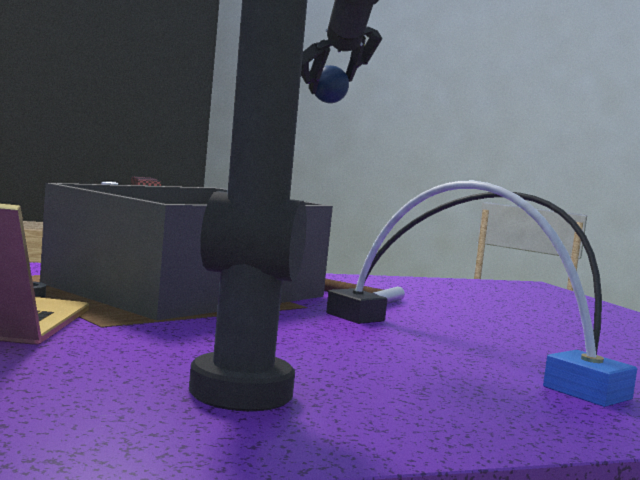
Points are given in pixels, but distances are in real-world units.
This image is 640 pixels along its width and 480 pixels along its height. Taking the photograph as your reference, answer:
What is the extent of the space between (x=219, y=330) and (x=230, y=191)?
14.8 cm

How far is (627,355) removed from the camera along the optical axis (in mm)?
1262

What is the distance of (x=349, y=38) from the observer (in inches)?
42.31

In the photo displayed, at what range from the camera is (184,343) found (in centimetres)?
106.6

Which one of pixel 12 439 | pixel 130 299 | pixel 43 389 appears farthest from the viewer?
pixel 130 299

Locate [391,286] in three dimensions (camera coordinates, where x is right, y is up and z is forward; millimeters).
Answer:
(151, -98, 1688)

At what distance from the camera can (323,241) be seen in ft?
4.79

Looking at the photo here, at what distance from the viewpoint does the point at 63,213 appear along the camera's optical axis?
1.30 metres

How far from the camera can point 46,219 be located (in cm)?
133.4

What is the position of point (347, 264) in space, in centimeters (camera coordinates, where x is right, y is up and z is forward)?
(17.5, -15.6, 509.2)

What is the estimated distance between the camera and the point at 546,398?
98.0cm

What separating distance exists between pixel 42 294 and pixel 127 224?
0.18 meters

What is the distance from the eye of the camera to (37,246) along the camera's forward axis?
2.85 meters

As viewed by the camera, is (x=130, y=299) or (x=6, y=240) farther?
(x=130, y=299)

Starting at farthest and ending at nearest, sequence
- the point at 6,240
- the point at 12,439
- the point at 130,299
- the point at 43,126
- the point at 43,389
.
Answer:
the point at 43,126
the point at 130,299
the point at 6,240
the point at 43,389
the point at 12,439

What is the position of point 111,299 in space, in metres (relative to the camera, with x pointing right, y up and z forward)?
(-0.322, -0.092, 1.234)

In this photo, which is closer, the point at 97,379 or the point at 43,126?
the point at 97,379

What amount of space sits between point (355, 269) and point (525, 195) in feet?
12.78

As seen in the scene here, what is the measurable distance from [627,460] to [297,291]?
2.384ft

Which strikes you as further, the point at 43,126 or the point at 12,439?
the point at 43,126

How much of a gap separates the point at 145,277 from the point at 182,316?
0.08 metres

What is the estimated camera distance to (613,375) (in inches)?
38.10

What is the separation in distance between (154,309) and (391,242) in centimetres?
39.8
